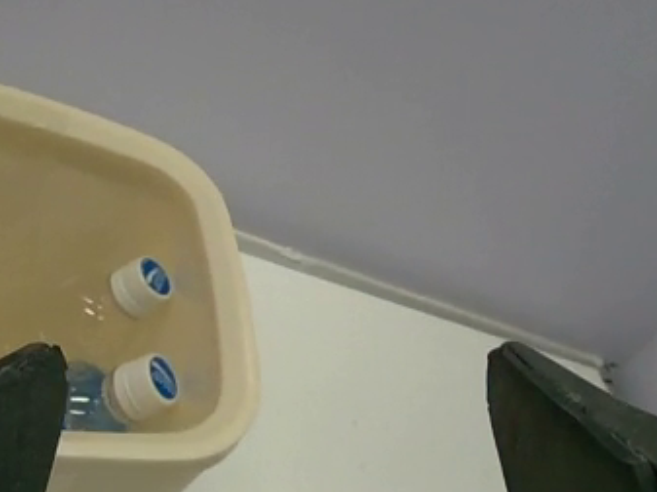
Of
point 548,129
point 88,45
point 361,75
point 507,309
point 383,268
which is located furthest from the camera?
point 507,309

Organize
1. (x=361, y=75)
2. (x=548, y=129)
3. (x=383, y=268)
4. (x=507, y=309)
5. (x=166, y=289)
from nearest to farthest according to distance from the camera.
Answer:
(x=166, y=289), (x=361, y=75), (x=548, y=129), (x=383, y=268), (x=507, y=309)

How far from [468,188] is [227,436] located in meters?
0.612

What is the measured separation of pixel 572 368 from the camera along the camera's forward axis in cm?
107.5

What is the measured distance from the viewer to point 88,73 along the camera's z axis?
0.720 meters

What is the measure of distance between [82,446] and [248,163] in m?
0.566

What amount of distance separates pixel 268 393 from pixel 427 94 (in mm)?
338

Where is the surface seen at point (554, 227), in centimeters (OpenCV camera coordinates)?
(27.4, -2.2, 93.5)

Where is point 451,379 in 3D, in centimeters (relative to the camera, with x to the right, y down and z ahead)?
(14.2, 15.5, 88.6)

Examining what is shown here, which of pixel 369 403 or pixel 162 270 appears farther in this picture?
pixel 369 403

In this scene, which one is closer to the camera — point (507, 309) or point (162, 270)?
point (162, 270)

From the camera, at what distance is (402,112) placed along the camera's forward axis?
0.794 m

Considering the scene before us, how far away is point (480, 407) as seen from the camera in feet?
2.887

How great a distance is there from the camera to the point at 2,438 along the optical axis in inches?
4.62

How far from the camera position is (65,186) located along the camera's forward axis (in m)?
0.425

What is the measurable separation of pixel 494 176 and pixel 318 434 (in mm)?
357

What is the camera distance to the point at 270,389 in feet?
2.356

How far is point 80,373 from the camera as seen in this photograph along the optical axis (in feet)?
1.379

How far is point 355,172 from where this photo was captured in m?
0.841

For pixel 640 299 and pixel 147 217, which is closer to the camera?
pixel 147 217

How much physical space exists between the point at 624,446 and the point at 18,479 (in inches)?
3.70

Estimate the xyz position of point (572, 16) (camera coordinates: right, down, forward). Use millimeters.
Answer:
(232, -218, 737)

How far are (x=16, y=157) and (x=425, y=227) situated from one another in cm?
58.0
